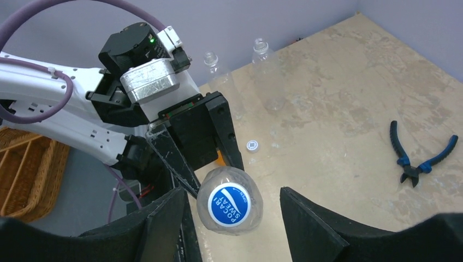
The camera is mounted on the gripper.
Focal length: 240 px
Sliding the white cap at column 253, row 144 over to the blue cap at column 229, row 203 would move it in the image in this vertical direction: down.
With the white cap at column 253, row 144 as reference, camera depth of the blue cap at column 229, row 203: closer.
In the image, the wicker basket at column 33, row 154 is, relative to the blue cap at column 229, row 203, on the left.
